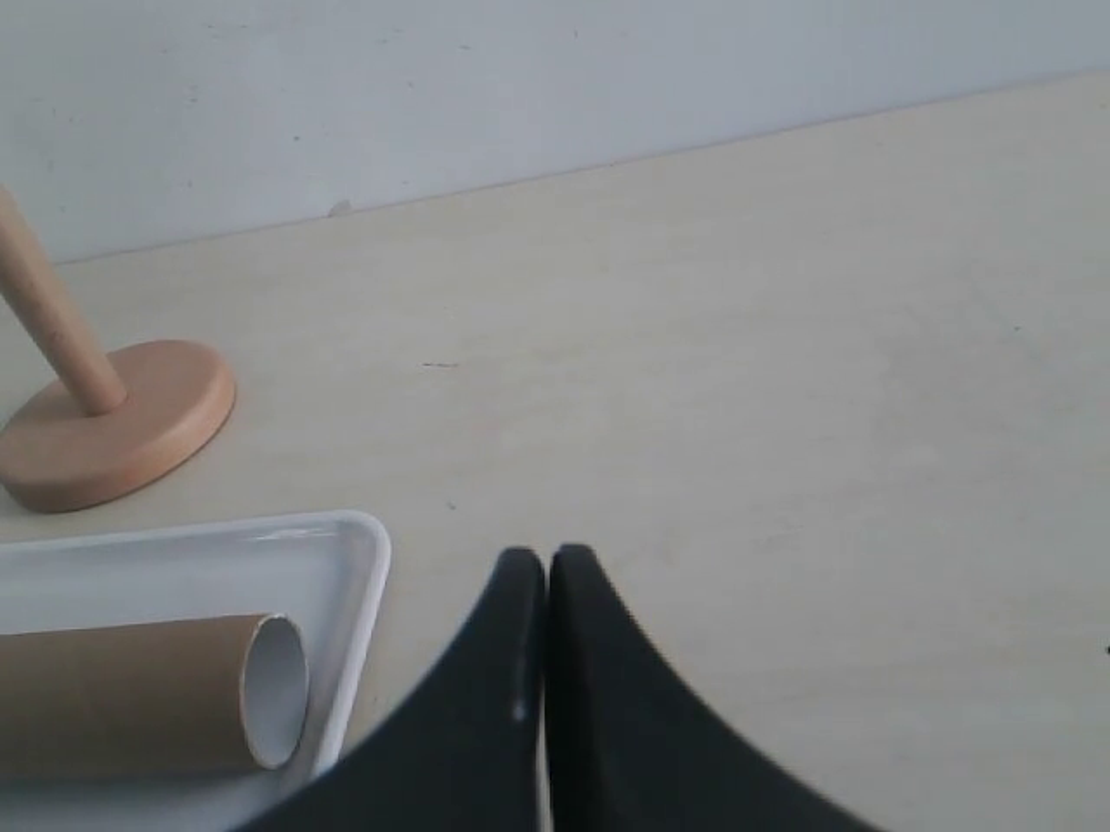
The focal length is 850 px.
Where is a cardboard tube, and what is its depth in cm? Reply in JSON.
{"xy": [205, 694], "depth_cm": 28.0}
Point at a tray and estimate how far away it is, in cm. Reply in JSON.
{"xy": [309, 567], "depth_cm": 38.4}
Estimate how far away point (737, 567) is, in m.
0.336
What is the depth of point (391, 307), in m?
0.562
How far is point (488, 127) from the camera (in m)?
0.652
